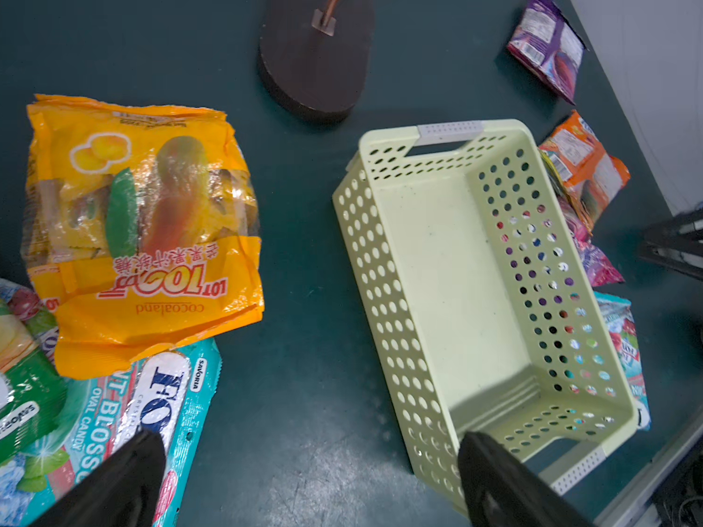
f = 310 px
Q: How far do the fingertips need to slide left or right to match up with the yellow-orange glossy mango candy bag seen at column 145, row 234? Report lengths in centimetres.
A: 11.3 cm to the left
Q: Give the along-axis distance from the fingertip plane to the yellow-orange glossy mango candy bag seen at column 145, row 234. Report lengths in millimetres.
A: around 140 mm
